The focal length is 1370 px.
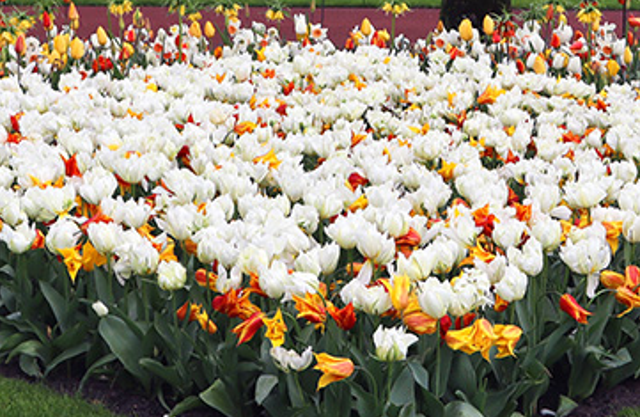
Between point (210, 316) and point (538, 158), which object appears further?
point (538, 158)

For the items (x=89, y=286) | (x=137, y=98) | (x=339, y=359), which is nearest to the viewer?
(x=339, y=359)

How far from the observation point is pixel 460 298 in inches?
138

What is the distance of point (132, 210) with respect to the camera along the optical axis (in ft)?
13.5

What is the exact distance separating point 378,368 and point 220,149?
168 centimetres

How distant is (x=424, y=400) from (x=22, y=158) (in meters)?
1.82

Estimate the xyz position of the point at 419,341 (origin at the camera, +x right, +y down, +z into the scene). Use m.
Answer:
(0.29, 0.39, 3.97)

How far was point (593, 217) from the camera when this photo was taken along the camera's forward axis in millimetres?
4327

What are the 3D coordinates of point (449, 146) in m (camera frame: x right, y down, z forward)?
(0.51, -0.25, 5.39)

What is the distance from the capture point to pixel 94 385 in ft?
14.3

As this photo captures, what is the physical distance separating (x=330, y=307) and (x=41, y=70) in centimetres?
462

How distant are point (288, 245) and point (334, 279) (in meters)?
0.35

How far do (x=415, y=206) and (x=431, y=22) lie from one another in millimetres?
8030

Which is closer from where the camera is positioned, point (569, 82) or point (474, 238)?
point (474, 238)

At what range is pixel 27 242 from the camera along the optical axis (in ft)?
13.6

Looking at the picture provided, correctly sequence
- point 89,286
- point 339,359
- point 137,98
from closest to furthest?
point 339,359
point 89,286
point 137,98

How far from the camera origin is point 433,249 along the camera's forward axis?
3.74 metres

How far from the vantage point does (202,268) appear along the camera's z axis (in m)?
4.16

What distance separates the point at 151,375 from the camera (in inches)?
164

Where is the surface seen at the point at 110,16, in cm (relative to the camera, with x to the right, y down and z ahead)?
(-197, -181, 1290)

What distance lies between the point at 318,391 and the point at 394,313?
1.08 feet

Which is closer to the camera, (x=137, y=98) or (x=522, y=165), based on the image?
(x=522, y=165)

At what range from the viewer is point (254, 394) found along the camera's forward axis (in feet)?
13.3
